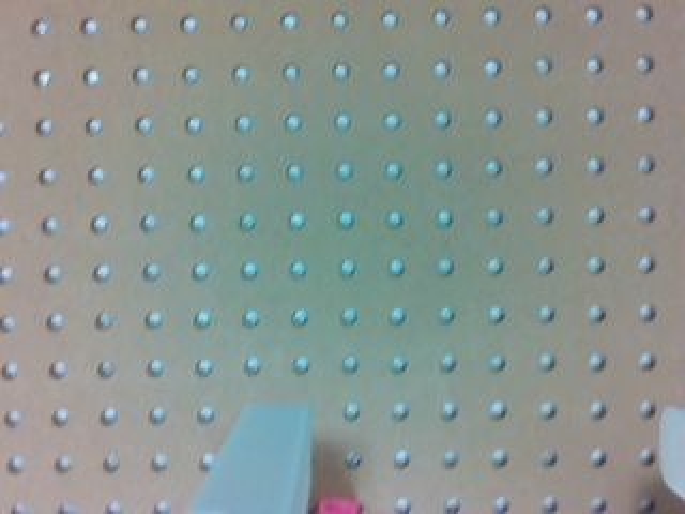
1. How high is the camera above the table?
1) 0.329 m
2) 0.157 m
1
